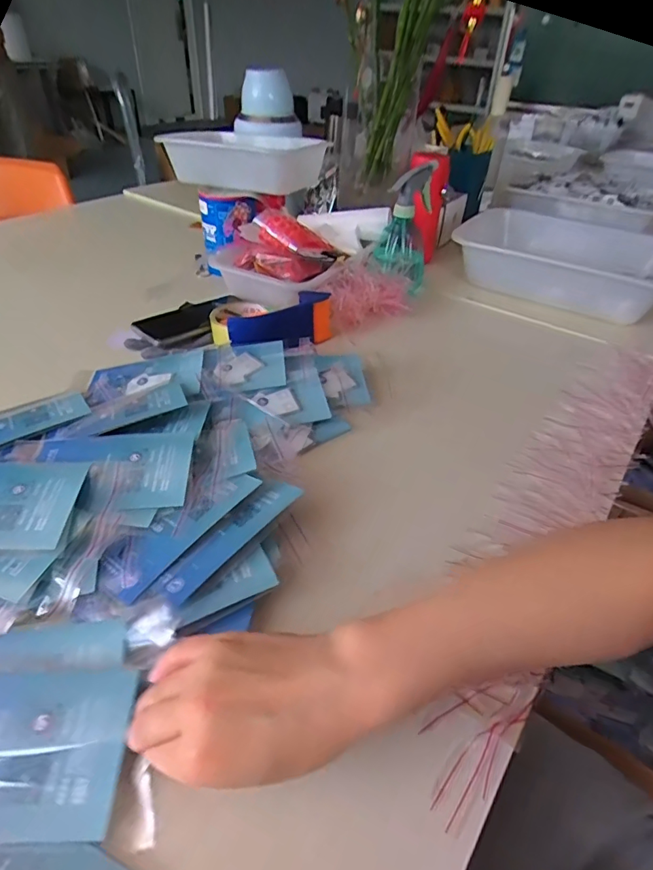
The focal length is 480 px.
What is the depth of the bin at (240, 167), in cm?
81.1
